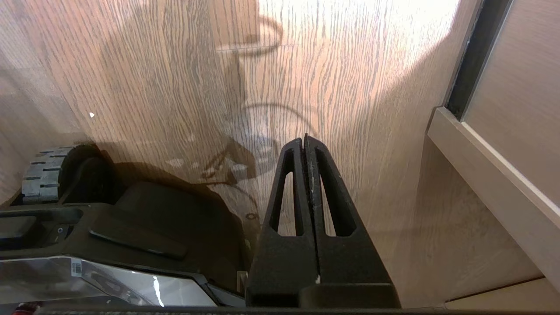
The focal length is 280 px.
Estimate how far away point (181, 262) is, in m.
0.369
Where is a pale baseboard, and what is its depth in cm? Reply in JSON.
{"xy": [490, 175], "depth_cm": 36.9}
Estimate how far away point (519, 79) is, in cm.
33.6
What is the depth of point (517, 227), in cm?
32.8
